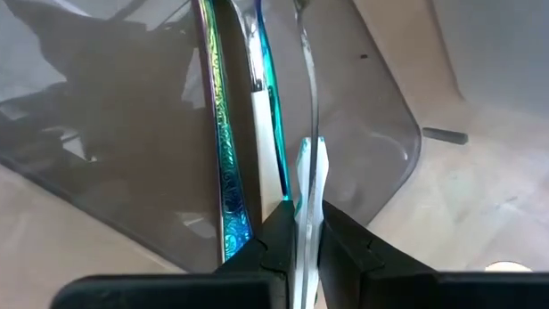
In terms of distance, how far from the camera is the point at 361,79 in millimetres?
122

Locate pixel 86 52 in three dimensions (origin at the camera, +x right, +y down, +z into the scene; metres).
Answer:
(-0.052, -0.028, 0.079)

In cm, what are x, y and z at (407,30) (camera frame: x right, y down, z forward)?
(5.7, -5.3, 12.5)

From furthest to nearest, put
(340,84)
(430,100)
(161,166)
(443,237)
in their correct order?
(443,237) → (430,100) → (340,84) → (161,166)

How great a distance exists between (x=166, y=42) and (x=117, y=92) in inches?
0.82

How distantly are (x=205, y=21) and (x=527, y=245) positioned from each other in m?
0.34

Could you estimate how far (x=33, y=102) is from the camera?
3.05 inches

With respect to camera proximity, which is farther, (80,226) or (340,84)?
(340,84)

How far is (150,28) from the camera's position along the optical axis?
8.4cm

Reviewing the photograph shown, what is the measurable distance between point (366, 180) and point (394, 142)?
23 mm

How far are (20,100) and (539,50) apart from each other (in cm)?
25.4

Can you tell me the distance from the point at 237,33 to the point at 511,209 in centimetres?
25.6

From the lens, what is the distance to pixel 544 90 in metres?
0.19

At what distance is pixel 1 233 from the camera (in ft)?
0.28

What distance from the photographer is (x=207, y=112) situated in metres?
0.10

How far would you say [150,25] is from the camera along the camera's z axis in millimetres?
84

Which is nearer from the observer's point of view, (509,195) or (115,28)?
(115,28)

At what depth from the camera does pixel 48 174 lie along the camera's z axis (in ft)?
0.28

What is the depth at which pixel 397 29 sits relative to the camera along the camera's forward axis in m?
0.12

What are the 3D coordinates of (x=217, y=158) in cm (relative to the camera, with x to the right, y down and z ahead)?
(-2.0, 0.2, 10.4)

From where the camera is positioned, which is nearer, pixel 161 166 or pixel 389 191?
pixel 161 166

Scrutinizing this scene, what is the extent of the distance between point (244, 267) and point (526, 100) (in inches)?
8.70

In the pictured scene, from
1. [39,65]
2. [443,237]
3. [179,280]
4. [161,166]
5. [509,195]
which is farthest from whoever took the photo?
[509,195]
